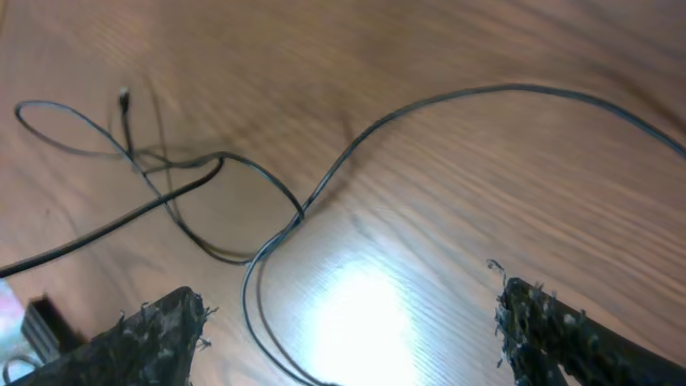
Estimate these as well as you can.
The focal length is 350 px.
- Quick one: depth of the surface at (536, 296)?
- Roughly 0.080 metres
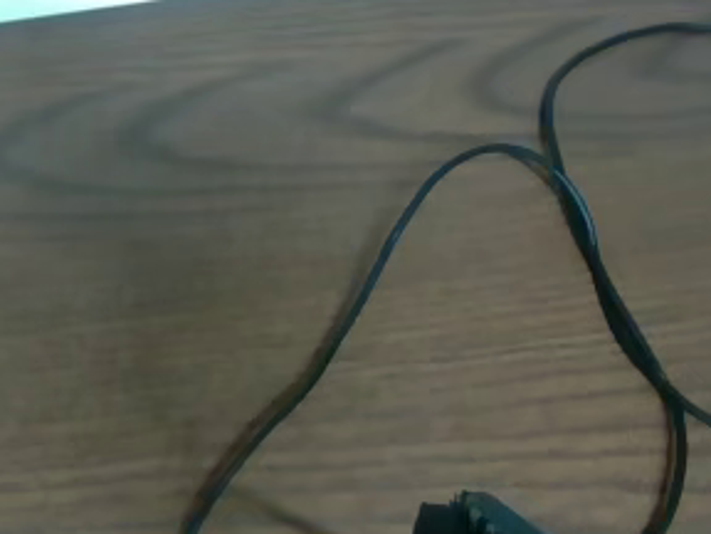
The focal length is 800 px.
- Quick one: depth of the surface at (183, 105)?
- Roughly 0.457 metres
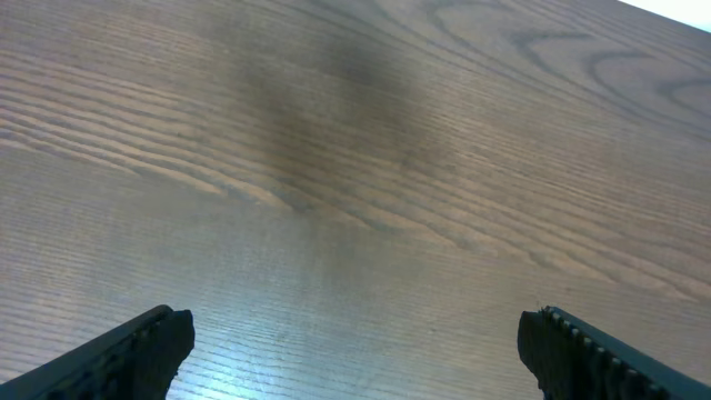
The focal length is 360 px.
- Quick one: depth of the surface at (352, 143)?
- Roughly 0.350 metres
